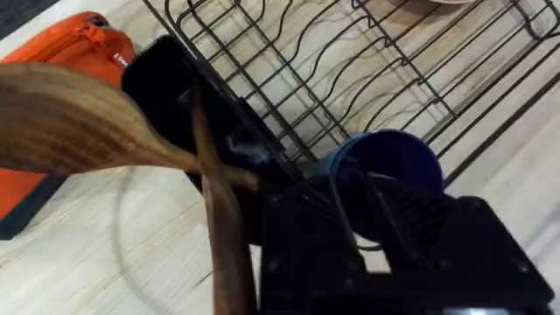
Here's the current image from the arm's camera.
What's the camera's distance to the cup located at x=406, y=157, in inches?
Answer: The camera is 9.3 in from the cup located at x=406, y=157.
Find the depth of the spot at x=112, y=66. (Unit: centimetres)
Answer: Looks like 29.0 cm.
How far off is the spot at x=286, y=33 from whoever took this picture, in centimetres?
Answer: Estimated at 35.3 cm.
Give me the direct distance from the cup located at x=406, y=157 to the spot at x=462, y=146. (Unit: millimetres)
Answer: approx 177 mm
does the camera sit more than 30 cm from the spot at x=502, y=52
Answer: Yes
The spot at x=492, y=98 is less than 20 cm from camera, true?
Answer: No
